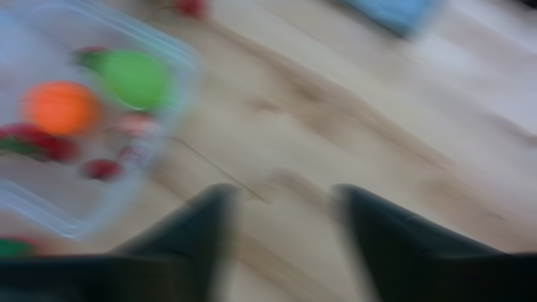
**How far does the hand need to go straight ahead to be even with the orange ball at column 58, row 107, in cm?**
13.9cm

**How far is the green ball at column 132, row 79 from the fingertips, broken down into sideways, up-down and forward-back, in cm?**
12.7cm left / 3.0cm up / 14.5cm forward

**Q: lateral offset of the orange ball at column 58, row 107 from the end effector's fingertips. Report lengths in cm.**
19.3cm left

